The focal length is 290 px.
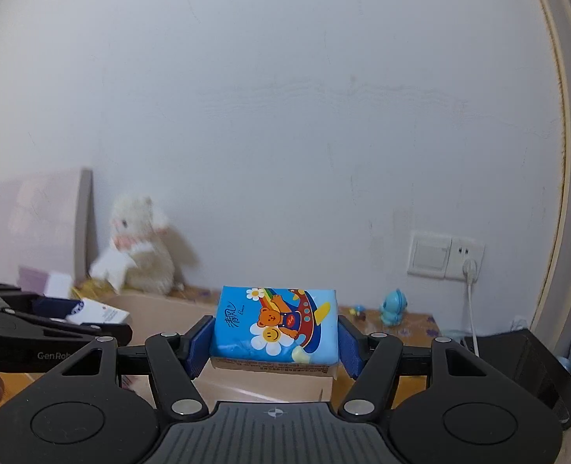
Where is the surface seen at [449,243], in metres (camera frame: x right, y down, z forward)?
(0.336, 0.018, 0.534)

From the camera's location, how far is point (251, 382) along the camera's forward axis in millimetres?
334

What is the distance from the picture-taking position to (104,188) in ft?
2.154

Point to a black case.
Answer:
[527,367]

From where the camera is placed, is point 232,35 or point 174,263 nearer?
point 232,35

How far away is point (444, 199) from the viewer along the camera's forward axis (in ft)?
1.717

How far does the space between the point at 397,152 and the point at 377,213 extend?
0.127m

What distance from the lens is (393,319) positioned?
0.523 meters

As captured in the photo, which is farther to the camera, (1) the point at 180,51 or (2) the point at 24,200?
(2) the point at 24,200

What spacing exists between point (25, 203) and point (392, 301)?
1073mm

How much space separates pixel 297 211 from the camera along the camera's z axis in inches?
22.99

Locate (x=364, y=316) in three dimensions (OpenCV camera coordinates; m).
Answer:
(0.158, 0.166, 0.551)

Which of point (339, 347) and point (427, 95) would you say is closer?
point (339, 347)

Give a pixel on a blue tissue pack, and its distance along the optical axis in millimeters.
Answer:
(277, 324), 119 millimeters

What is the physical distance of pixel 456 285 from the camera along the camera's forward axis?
55.1cm

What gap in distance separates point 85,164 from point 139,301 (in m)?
0.547

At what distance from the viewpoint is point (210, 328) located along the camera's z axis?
11.5cm

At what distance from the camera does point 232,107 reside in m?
0.560

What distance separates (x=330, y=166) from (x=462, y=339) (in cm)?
46.9
